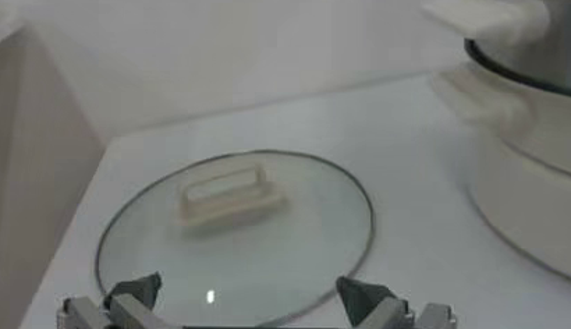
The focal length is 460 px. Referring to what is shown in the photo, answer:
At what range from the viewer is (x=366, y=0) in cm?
64.5

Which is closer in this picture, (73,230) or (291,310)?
(291,310)

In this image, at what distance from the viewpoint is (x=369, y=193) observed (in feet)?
1.568

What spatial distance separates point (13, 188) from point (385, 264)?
649 mm

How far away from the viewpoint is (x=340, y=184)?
0.496m

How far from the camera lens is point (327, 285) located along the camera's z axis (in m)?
0.379

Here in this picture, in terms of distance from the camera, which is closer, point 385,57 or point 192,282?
point 192,282

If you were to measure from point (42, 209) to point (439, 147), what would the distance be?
2.129 feet

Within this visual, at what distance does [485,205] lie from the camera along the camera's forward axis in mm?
406

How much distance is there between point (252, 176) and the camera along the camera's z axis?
445 millimetres

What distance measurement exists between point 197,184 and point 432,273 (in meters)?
0.220

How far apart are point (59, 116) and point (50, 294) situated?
36.2 centimetres

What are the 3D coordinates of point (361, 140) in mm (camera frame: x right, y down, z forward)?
(90, -29, 570)

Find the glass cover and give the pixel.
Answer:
[233, 237]

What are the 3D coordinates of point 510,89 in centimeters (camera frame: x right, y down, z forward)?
(14.6, -4.9, 31.7)

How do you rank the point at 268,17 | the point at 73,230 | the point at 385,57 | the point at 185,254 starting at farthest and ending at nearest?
1. the point at 385,57
2. the point at 268,17
3. the point at 73,230
4. the point at 185,254

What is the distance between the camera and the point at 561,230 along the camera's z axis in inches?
13.15

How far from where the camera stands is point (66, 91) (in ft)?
2.178
